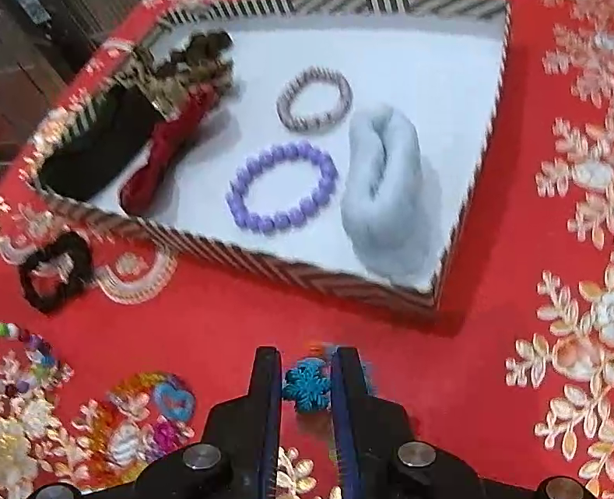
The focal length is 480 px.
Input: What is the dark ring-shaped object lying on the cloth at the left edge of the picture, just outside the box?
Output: It looks like a dark fabric hair scrunchie.
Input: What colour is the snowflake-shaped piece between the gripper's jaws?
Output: Teal blue
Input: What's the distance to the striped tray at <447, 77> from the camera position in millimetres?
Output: 303
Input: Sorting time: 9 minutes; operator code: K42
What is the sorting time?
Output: 9 minutes
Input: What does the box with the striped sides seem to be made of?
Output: Cardboard
